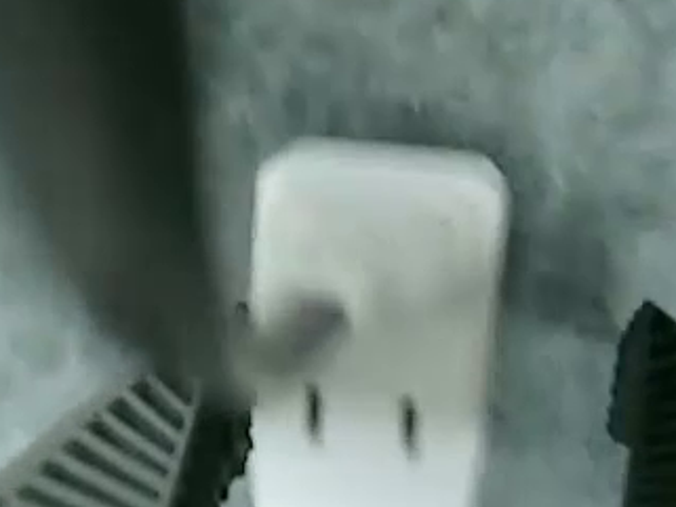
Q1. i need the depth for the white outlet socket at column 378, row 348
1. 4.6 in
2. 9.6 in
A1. 1. 4.6 in

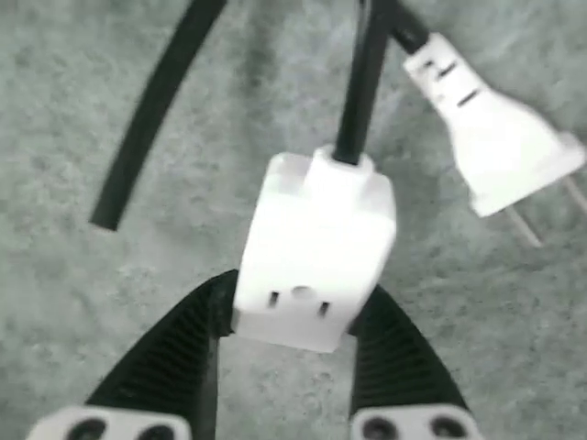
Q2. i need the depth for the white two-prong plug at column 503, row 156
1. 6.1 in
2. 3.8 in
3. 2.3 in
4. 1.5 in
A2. 2. 3.8 in

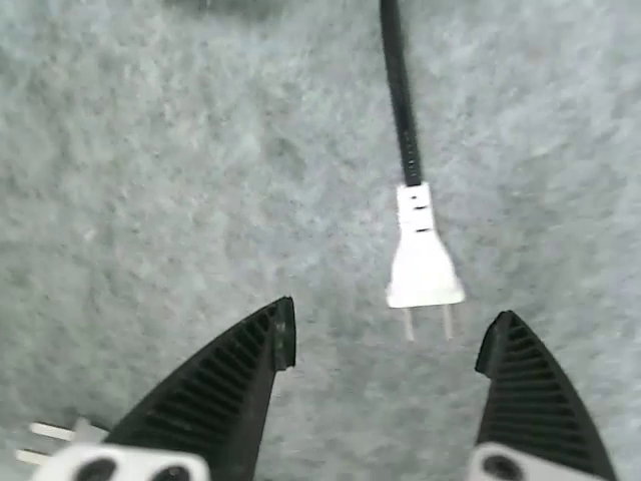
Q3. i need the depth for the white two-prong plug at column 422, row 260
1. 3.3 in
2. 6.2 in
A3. 2. 6.2 in

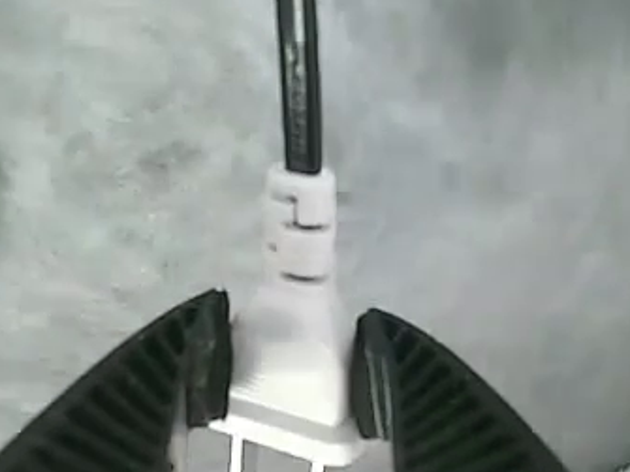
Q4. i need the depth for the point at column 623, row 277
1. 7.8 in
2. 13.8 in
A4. 1. 7.8 in

